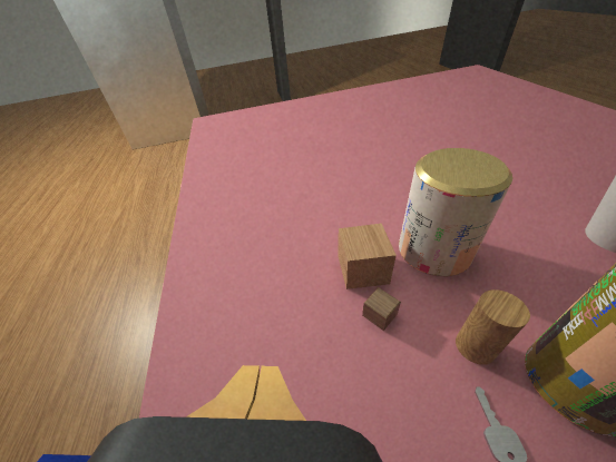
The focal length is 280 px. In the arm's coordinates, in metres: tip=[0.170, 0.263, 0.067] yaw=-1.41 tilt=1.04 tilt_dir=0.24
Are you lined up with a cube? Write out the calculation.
Cube: at (381, 308)
Going straight down, the gripper lands at: (291, 438)
Gap right in the picture ≈ 0.080 m
Gap up in the picture ≈ 0.090 m
Picture right, in the arm's axes = (cos(yaw), sin(yaw)) = (cos(-1.41), sin(-1.41)) = (0.160, -0.987)
Picture up, in the arm's axes = (-sin(yaw), cos(yaw)) = (0.987, 0.160)
Move = gap right * picture right + gap up * picture up = 0.080 * (0.160, -0.987) + 0.090 * (0.987, 0.160) = (0.102, -0.065) m
New position = tip + move = (0.170, 0.263) + (0.102, -0.065) = (0.272, 0.198) m
Distance to move = sqrt(0.102^2 + (-0.065)^2) = 0.121 m
Lined up (within 0.02 m)? 0.121 >= 0.02, so no
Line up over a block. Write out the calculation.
Block: at (365, 256)
Going straight down, the gripper lands at: (291, 438)
Gap right in the picture ≈ 0.073 m
Gap up in the picture ≈ 0.132 m
Picture right, in the arm's axes = (cos(yaw), sin(yaw)) = (cos(-1.41), sin(-1.41)) = (0.160, -0.987)
Picture up, in the arm's axes = (-sin(yaw), cos(yaw)) = (0.987, 0.160)
Move = gap right * picture right + gap up * picture up = 0.073 * (0.160, -0.987) + 0.132 * (0.987, 0.160) = (0.142, -0.051) m
New position = tip + move = (0.170, 0.263) + (0.142, -0.051) = (0.312, 0.212) m
Distance to move = sqrt(0.142^2 + (-0.051)^2) = 0.151 m
Already lined up (within 0.02 m)? 0.151 >= 0.02, so no
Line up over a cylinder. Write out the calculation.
Cylinder: at (491, 326)
Going straight down, the gripper lands at: (291, 438)
Gap right in the picture ≈ 0.145 m
Gap up in the picture ≈ 0.055 m
Picture right, in the arm's axes = (cos(yaw), sin(yaw)) = (cos(-1.41), sin(-1.41)) = (0.160, -0.987)
Picture up, in the arm's axes = (-sin(yaw), cos(yaw)) = (0.987, 0.160)
Move = gap right * picture right + gap up * picture up = 0.145 * (0.160, -0.987) + 0.055 * (0.987, 0.160) = (0.077, -0.134) m
New position = tip + move = (0.170, 0.263) + (0.077, -0.134) = (0.247, 0.129) m
Distance to move = sqrt(0.077^2 + (-0.134)^2) = 0.155 m
Already lined up (within 0.02 m)? 0.155 >= 0.02, so no
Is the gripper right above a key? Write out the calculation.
Key: at (500, 436)
Going straight down, the gripper lands at: (291, 438)
Gap right in the picture ≈ 0.143 m
Gap up in the picture ≈ 0.001 m
Picture right, in the arm's axes = (cos(yaw), sin(yaw)) = (cos(-1.41), sin(-1.41)) = (0.160, -0.987)
Picture up, in the arm's axes = (-sin(yaw), cos(yaw)) = (0.987, 0.160)
Move = gap right * picture right + gap up * picture up = 0.143 * (0.160, -0.987) + 0.001 * (0.987, 0.160) = (0.024, -0.141) m
New position = tip + move = (0.170, 0.263) + (0.024, -0.141) = (0.194, 0.122) m
Distance to move = sqrt(0.024^2 + (-0.141)^2) = 0.143 m
Lined up (within 0.02 m)? 0.143 >= 0.02, so no
